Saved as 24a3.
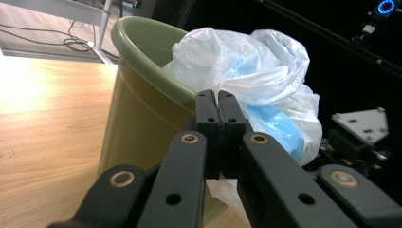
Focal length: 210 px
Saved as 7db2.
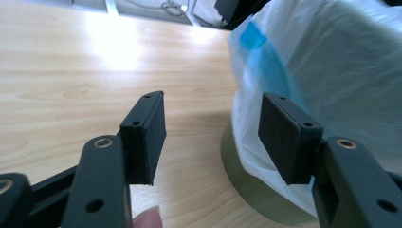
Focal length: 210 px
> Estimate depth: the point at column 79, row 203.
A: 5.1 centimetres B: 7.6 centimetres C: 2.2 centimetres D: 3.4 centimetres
A
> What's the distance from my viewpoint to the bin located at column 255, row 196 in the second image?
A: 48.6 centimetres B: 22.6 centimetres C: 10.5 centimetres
B
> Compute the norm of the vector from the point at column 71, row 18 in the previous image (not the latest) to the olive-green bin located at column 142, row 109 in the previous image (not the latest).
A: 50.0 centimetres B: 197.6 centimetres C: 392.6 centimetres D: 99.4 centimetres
B
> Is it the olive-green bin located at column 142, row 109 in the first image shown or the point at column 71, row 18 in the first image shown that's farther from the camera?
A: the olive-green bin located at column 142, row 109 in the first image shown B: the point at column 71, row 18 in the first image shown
B
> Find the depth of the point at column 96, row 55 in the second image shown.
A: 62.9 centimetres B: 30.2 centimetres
B
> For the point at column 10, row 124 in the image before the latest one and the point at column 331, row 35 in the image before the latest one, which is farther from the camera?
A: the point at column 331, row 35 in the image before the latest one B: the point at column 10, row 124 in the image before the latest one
A
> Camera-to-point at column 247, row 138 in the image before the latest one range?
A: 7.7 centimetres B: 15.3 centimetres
A
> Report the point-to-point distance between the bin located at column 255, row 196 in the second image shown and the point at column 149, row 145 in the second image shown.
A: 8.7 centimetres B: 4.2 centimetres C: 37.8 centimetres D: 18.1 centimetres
D
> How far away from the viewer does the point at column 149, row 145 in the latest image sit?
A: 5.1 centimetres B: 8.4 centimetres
B
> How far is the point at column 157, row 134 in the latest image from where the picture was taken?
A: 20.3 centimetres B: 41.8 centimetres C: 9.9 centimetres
C
